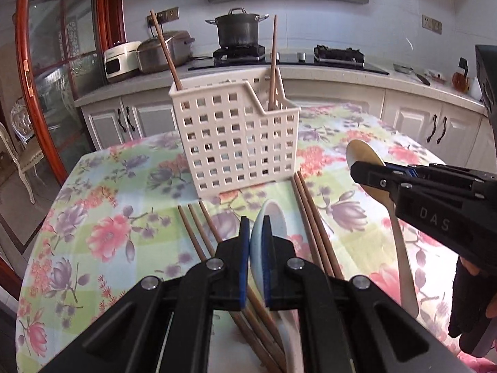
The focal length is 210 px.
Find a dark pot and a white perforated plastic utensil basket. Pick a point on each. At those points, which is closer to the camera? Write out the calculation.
Dark pot: pixel (238, 30), depth ≈ 77.4 cm
White perforated plastic utensil basket: pixel (236, 144), depth ≈ 25.0 cm
Compare the depths: 25.0 < 77.4
Closer: white perforated plastic utensil basket
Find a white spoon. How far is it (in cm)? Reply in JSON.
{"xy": [358, 150], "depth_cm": 16.7}
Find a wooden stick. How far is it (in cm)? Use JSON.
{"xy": [171, 65], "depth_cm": 24.3}
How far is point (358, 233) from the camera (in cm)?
22.0
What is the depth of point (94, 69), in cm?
107.3
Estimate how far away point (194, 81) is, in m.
0.26
